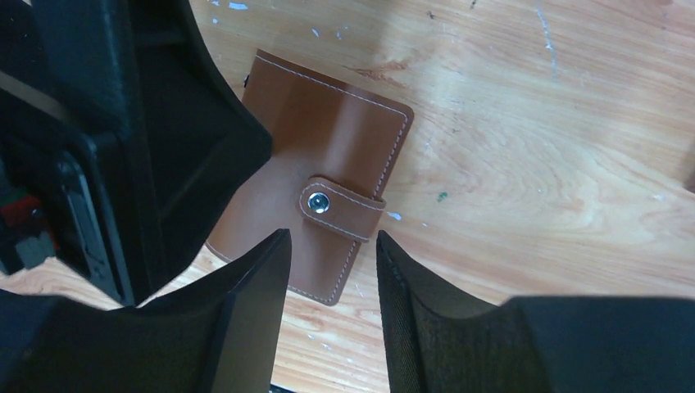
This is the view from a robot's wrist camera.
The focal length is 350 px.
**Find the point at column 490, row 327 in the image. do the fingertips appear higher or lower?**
Higher.

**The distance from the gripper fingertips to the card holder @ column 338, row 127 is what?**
49 mm.

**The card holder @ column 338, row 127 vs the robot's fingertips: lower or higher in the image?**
Higher.

